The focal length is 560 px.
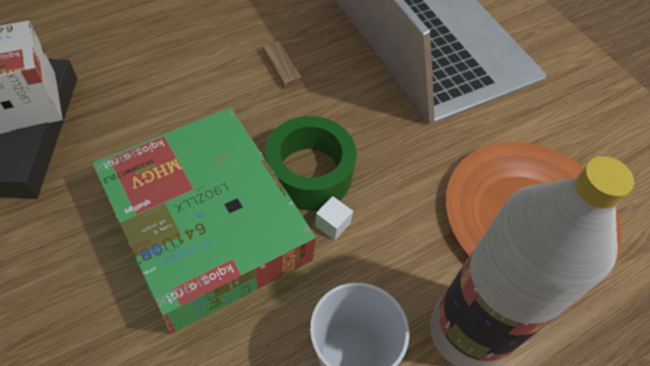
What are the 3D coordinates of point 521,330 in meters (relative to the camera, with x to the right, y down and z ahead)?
(0.168, 0.126, 0.477)

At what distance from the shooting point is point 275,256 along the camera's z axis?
0.583m

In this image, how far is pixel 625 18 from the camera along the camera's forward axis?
1.899 m

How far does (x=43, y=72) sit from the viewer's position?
649 millimetres

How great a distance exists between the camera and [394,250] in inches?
26.14

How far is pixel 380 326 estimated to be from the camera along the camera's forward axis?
571mm

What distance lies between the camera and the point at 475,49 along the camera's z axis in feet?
2.761

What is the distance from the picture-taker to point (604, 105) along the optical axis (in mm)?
814

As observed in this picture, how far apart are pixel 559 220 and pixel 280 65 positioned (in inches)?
19.94

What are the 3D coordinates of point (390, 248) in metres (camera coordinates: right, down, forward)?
(0.078, 0.078, 0.665)

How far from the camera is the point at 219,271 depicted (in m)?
0.570

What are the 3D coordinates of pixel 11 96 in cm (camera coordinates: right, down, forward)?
(-35.8, -9.8, 63.0)

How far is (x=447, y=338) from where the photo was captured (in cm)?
56.8

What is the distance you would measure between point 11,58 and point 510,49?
2.211 feet
